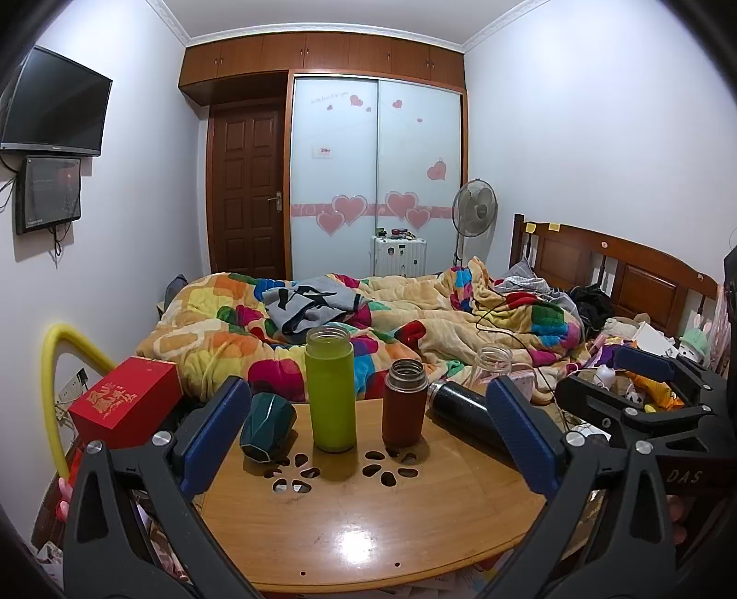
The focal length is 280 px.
> Depth reading at the brown flask at pixel (404, 403)? Report lengths in centimeters.
35.0 cm
> In this picture, how far from the camera is the black flask at pixel (465, 417)? Report lengths in centimeters.
38.0 cm
> Report the depth difference of the colourful quilt at pixel (369, 318) with respect to the green bottle at pixel (330, 390). Report lengths in centimeters.
62.0 cm
> Camera distance of the round wooden table at pixel (369, 530)? Report lengths in centimeters.
24.0 cm
> How far does pixel (418, 165) lie from the point of view of this shot? Report lengths in centimeters.
220.0 cm
> Work out how far pixel (499, 121) is from the camera's viewpoint. Report lengths in centimeters.
168.4 cm
> From where this photo was taken, how far away is the dark green faceted cup at pixel (267, 432)? Report lengths in centimeters.
32.7 cm
